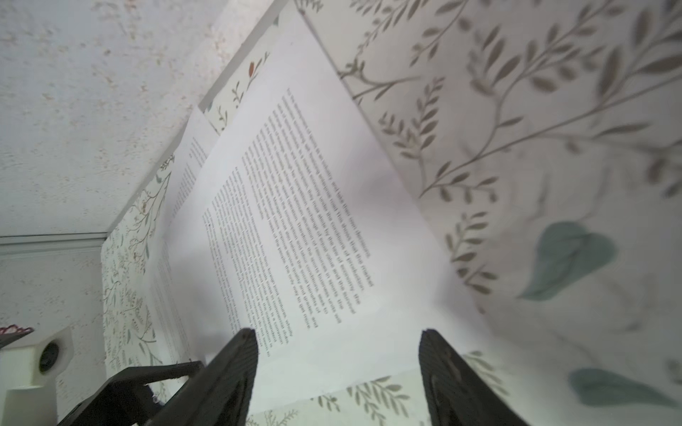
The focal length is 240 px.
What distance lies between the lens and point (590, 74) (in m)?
0.081

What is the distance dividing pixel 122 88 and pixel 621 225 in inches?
16.24

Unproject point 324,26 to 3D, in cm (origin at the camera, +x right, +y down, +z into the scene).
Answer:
(-0.9, -10.9, 15.3)

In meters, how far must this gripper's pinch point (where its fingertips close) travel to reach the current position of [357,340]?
0.047

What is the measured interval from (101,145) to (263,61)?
0.322 metres

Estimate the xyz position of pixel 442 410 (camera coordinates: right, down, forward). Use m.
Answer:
(0.034, 0.063, 0.078)

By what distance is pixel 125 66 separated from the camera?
9.81 inches

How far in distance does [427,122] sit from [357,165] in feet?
0.139

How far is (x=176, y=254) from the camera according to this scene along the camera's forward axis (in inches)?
11.66

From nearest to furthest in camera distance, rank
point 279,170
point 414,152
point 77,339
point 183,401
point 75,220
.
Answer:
point 183,401
point 414,152
point 279,170
point 75,220
point 77,339

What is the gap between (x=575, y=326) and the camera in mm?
82

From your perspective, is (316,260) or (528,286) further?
(316,260)

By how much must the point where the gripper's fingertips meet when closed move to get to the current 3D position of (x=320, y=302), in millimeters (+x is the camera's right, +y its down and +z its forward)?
(-11, 6, 58)

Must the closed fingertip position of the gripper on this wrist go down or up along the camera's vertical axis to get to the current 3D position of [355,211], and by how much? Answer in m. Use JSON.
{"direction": "up", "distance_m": 0.049}

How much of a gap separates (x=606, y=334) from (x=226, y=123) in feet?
0.888

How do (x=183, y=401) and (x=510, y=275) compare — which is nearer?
(x=183, y=401)

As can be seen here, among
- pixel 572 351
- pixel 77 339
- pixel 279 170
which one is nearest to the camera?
pixel 572 351

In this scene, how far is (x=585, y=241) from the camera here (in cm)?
8.1

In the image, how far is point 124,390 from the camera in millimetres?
223

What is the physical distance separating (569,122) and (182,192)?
34.1cm

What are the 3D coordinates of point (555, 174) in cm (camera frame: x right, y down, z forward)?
(7.8, -1.1, 8.6)

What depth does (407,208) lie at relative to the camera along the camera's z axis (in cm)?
11.9

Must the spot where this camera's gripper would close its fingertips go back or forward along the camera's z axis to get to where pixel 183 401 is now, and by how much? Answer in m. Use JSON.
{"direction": "back", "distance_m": 0.034}

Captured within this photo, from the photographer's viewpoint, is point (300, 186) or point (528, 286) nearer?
point (528, 286)

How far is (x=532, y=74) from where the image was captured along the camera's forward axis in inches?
3.55

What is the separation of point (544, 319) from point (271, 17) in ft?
0.793

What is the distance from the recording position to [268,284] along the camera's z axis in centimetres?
18.4
